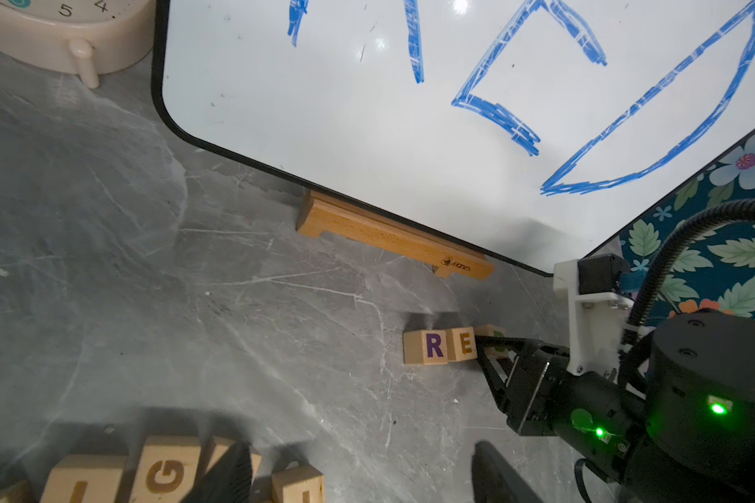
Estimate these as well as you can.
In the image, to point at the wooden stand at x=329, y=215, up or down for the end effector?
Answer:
up
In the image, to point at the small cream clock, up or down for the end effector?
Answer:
up
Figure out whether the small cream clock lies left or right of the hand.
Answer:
left
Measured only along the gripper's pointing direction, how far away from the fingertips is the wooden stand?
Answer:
165 millimetres
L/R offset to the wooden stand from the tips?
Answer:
left 28 millimetres
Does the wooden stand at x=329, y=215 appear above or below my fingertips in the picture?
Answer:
above
